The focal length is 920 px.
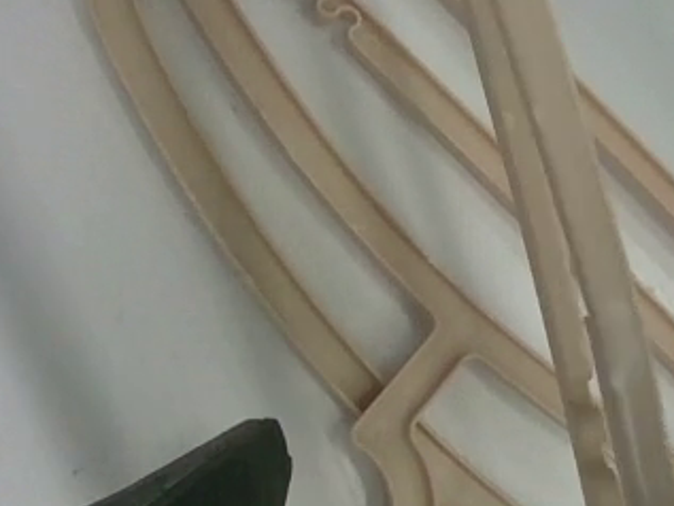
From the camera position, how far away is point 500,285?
0.34 m

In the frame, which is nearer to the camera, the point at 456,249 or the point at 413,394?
the point at 413,394

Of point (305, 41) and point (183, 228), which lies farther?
point (305, 41)

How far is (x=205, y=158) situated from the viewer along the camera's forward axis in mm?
322

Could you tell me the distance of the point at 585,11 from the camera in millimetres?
380

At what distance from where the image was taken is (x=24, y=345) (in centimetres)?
30.0

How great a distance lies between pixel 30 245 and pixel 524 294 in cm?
16.3

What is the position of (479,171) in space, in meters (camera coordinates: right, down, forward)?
(0.053, -0.030, 0.342)

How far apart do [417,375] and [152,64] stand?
0.13 m

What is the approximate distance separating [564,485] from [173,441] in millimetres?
137

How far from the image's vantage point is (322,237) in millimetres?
327

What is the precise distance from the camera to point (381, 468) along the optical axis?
30.6 cm

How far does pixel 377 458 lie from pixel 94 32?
16.6 centimetres

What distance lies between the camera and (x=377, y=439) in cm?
30.8

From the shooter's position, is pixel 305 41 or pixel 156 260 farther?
pixel 305 41

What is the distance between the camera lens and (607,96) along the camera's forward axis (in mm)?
371

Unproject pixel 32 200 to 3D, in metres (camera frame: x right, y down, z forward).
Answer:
(-0.089, -0.015, 0.311)

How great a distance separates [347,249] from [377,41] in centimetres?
7.9

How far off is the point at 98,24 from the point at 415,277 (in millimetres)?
130

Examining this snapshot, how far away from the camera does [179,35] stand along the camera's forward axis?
0.33 metres

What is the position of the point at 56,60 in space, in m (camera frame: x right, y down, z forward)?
(-0.085, -0.060, 0.324)
